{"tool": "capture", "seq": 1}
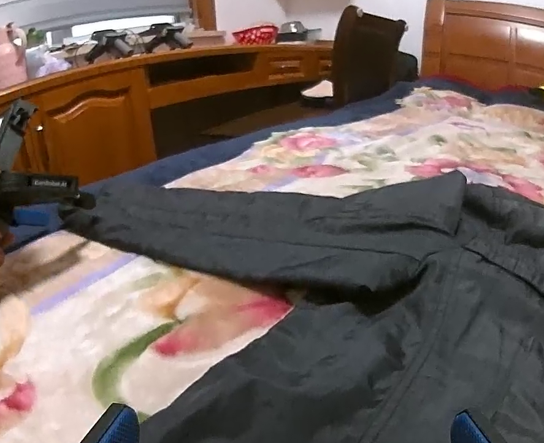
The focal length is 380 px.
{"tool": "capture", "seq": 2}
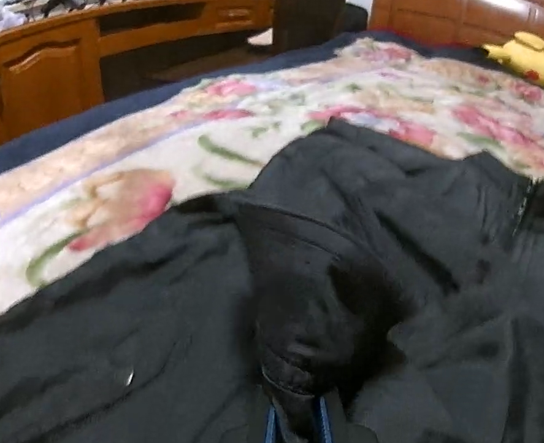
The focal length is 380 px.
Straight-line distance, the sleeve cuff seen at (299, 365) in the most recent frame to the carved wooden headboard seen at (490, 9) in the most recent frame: 1821 mm.
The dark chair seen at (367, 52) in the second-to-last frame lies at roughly 1196 mm from the camera.
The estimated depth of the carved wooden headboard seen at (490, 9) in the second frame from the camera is 1286 mm.
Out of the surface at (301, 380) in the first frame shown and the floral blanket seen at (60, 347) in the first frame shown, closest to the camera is the surface at (301, 380) in the first frame shown.
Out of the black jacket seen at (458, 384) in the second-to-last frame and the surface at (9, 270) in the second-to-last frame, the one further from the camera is the surface at (9, 270) in the second-to-last frame.
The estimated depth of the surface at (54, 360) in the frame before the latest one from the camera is 216 mm.
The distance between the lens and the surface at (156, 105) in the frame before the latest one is 1136 mm.
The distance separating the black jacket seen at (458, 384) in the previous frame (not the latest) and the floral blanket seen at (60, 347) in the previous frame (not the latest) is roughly 260 mm.
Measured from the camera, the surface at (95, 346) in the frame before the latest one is 231 mm away.
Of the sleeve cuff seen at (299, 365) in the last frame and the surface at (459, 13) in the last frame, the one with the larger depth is the surface at (459, 13) in the last frame.
